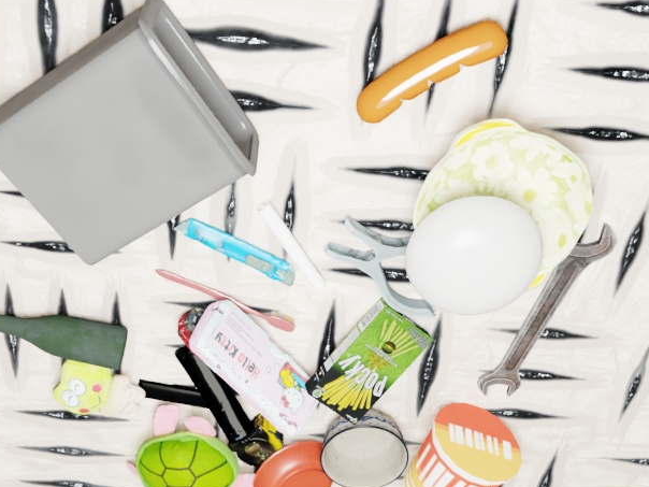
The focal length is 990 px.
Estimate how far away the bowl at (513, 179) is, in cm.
107.9
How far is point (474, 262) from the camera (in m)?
1.049
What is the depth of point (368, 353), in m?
1.212
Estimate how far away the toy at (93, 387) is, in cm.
127.5
